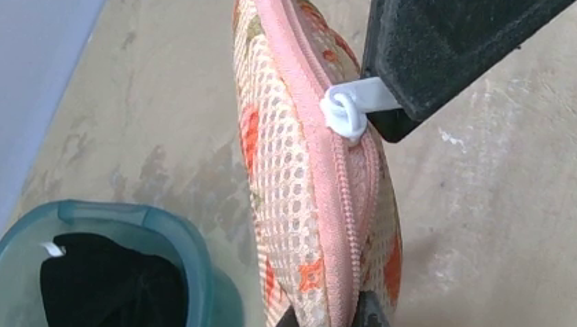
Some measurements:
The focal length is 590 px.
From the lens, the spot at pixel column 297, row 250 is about 4.5 inches away.
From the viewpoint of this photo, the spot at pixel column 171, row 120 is 23.4 inches away.
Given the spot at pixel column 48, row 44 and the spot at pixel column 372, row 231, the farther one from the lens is the spot at pixel column 48, row 44.
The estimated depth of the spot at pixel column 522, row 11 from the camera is 4.0 inches.
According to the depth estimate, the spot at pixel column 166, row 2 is 25.9 inches from the camera.
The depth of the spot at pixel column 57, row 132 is 27.2 inches.
